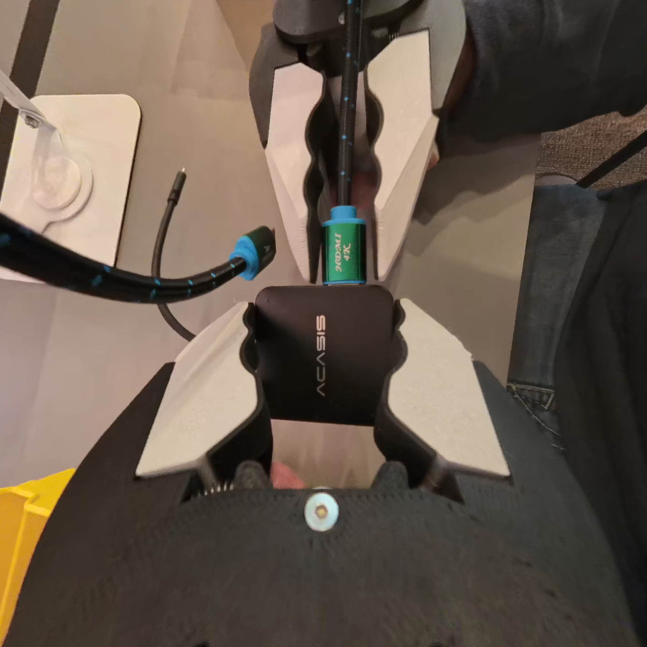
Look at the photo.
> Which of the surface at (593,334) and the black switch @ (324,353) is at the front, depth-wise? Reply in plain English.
The black switch @ (324,353), it seems.
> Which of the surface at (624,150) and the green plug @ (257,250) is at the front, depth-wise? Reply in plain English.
The green plug @ (257,250), it seems.
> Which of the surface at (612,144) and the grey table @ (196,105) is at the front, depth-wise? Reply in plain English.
The grey table @ (196,105), it seems.
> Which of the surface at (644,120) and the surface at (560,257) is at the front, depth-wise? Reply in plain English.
The surface at (560,257), it seems.
